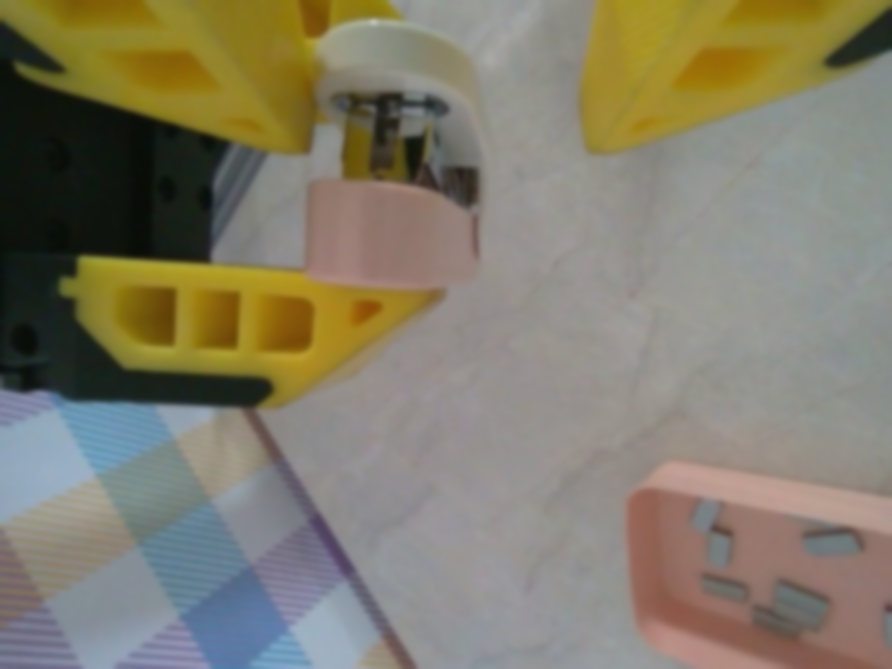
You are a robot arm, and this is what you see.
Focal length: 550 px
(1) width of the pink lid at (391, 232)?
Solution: around 0.016 metres
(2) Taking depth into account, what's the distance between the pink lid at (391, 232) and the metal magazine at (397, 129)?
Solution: around 0.018 metres
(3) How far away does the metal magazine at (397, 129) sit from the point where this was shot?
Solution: around 0.088 metres
